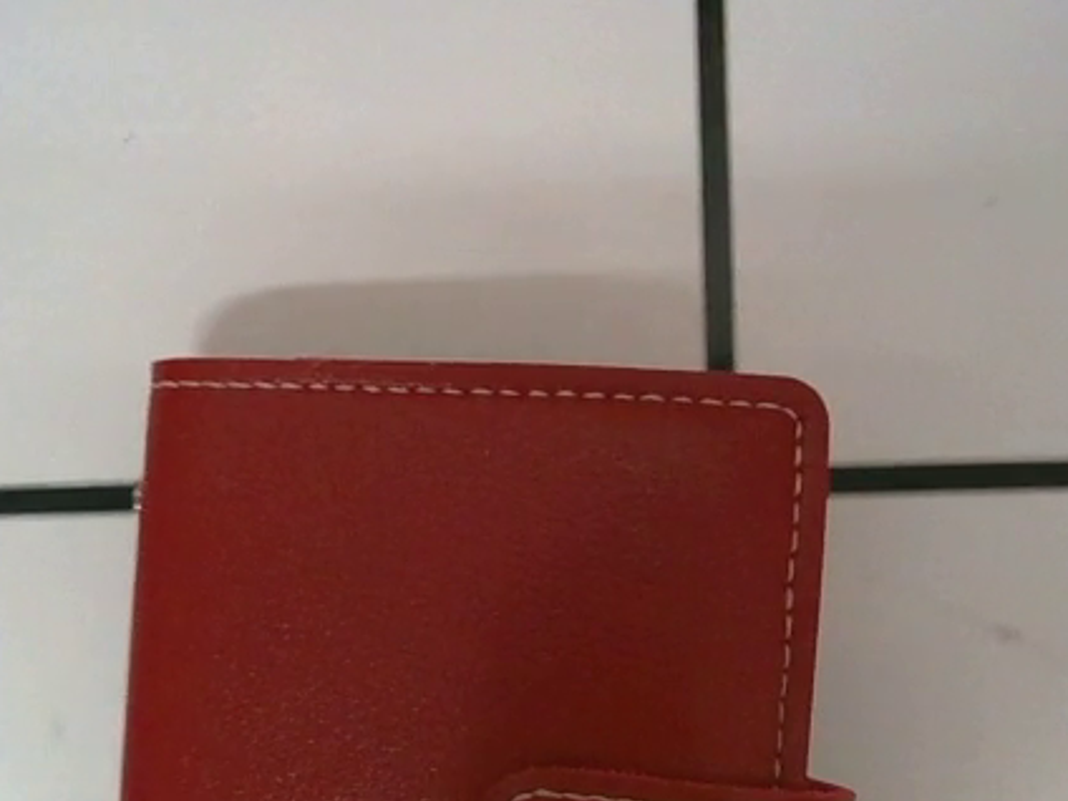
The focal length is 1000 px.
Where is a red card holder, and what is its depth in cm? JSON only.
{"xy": [467, 610], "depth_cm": 10.5}
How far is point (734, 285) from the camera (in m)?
0.12
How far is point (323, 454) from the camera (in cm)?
10.7
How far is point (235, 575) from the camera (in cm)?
10.8
